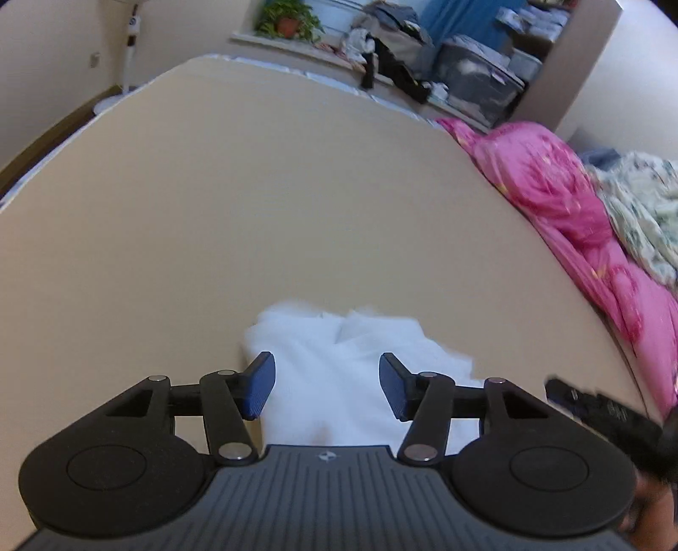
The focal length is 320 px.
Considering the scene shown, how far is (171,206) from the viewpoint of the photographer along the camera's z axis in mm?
356

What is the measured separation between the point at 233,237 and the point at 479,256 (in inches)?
17.87

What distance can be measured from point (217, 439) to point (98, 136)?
607 millimetres

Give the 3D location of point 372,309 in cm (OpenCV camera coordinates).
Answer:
(3.8, 2.7, 37.1)

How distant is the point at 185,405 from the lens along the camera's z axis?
86 millimetres

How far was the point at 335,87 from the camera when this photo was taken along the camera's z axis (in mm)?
1093

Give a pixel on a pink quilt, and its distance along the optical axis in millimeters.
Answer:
[551,190], 904 millimeters

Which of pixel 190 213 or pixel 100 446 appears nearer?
pixel 100 446

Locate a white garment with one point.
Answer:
(339, 381)

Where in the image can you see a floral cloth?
(639, 203)

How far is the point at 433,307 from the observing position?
0.42 meters

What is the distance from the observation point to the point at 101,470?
0.142ft

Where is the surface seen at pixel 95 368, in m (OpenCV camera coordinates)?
(-0.205, 0.069, 0.200)

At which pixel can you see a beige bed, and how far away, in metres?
(296, 190), 0.482 metres

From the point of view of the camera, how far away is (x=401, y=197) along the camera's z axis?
610 mm

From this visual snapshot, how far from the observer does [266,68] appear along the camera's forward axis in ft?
3.28

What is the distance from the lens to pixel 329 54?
1505mm

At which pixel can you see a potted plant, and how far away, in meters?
(288, 21), 1.449 meters

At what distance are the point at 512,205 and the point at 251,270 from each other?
0.97 metres

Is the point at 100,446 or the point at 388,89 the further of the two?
the point at 388,89

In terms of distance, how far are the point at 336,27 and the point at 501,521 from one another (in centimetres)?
246.3
